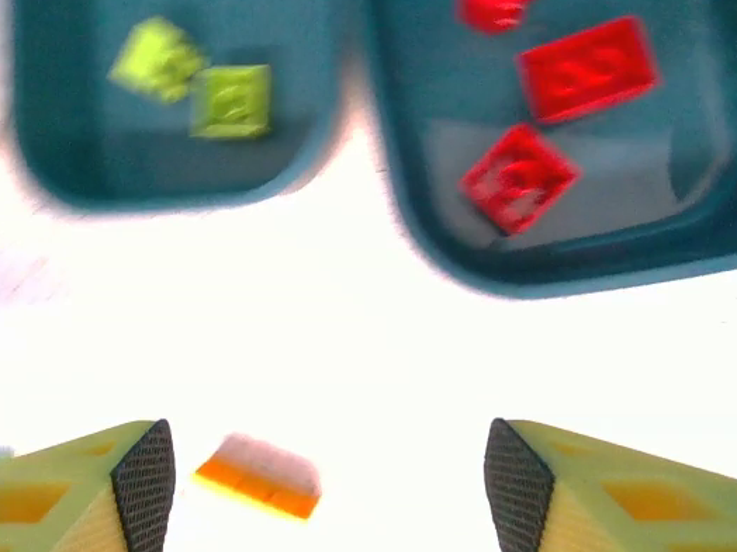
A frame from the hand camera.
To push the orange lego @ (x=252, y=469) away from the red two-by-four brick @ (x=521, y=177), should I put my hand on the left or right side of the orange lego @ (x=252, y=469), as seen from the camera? Right.
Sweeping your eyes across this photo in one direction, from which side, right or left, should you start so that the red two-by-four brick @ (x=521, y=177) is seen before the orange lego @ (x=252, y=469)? Right.
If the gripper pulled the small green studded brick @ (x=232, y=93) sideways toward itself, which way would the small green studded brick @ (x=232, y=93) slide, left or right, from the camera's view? Right.
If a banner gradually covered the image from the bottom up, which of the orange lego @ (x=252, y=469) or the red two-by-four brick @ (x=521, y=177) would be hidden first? The orange lego.
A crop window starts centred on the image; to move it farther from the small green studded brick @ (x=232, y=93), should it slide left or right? Right.
